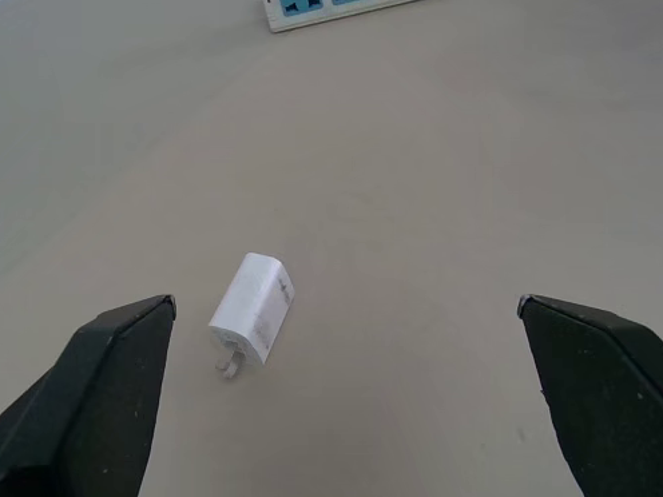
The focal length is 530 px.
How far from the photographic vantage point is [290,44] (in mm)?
440

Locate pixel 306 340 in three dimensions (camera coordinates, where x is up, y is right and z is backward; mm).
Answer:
(-47, -13, -269)

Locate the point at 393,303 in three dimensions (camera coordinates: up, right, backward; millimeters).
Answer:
(-29, 32, -274)

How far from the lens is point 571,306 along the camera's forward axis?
0.310 ft

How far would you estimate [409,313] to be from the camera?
268 millimetres

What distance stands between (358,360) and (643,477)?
0.627 ft

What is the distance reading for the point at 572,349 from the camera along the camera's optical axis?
8.7 cm

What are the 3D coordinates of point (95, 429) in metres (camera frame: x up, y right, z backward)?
(-0.023, -0.029, -0.062)

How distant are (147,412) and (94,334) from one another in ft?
0.061

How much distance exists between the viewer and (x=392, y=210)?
1.023ft

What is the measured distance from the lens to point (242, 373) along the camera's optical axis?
0.860ft

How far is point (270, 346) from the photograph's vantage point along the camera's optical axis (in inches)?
10.35

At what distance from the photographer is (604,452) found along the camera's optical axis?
77 millimetres

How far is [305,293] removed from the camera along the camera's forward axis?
0.287 meters

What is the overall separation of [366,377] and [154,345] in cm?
17.2

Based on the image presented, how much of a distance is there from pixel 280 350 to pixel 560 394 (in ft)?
0.627
